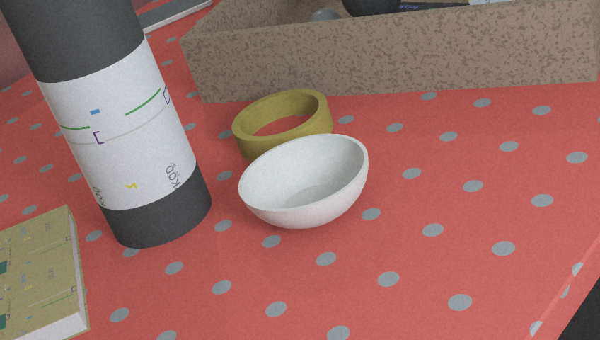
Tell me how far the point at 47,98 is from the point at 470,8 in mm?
355

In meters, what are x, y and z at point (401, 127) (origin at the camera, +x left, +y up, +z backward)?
(-0.089, 0.037, -0.693)

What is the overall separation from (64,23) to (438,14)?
1.040 feet

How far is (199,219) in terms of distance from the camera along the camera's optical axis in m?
0.653

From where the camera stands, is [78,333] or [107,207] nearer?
[78,333]

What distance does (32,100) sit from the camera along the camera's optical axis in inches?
39.53

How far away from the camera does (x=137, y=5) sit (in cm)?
120.8

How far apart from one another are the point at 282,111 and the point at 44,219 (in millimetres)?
242

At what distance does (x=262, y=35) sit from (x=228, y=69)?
2.45 inches

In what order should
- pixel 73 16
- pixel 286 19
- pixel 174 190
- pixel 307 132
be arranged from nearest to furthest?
pixel 73 16 → pixel 174 190 → pixel 307 132 → pixel 286 19

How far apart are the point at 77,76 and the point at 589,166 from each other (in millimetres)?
373

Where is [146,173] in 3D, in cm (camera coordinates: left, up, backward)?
(11.8, -0.2, -61.1)

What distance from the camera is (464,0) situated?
2.889ft

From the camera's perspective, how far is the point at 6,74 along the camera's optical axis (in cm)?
107.4

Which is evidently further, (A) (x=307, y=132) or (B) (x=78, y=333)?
(A) (x=307, y=132)

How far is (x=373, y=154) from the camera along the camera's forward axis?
0.668 meters

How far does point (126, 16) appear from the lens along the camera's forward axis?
1.882 ft

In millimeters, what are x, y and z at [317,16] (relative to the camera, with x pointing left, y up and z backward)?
(-19, 166, -860)

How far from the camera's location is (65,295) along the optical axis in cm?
58.5

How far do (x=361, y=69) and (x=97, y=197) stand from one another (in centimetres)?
27.4

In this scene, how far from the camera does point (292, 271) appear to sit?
0.566 metres

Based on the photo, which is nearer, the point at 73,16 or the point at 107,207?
the point at 73,16

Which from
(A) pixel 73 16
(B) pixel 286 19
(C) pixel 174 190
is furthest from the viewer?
(B) pixel 286 19
